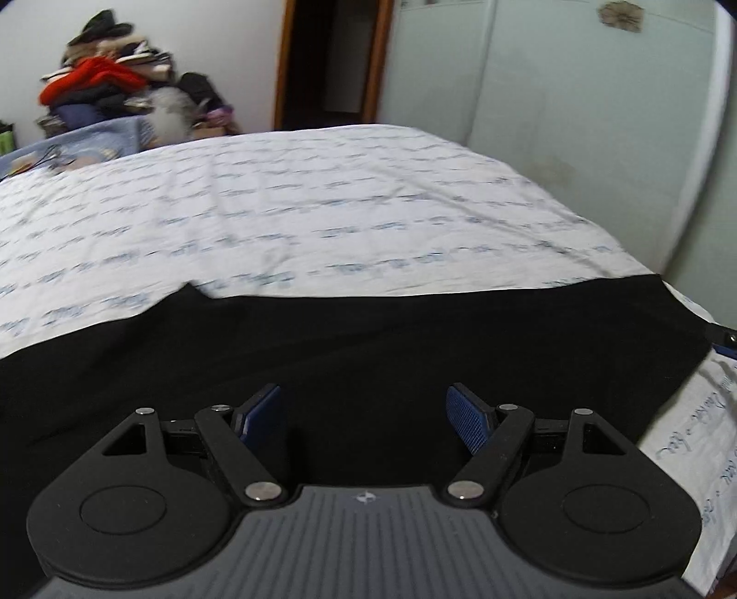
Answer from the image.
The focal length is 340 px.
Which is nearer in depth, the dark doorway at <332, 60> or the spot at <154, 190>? The spot at <154, 190>.
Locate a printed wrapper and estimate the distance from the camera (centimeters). I can't answer that: there isn't a printed wrapper in the photo.
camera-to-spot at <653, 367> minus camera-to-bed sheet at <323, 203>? -16.5cm.
